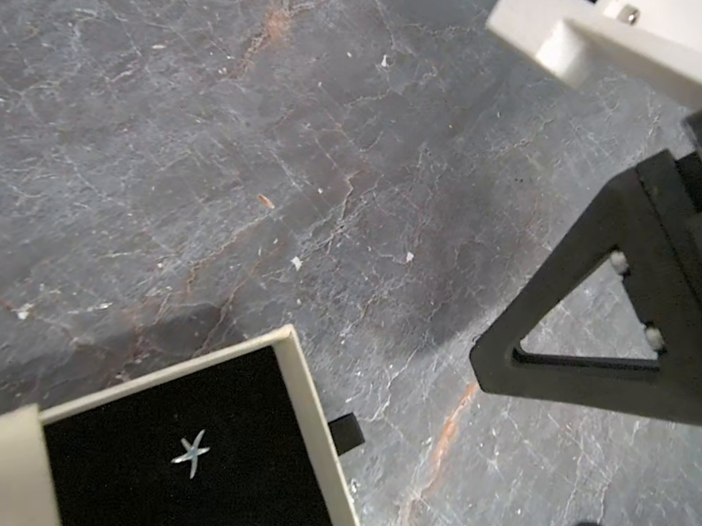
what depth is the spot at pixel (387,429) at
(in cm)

Roughly 20.1 centimetres.

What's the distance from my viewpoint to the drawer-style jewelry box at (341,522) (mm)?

Roughly 157 millimetres.

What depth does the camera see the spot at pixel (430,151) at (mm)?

Roughly 257 millimetres.

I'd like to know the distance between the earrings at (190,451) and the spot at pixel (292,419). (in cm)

Roughly 3.1 centimetres.

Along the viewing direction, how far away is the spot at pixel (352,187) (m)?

Roughly 0.228 metres.

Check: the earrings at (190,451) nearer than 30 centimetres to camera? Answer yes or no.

Yes.

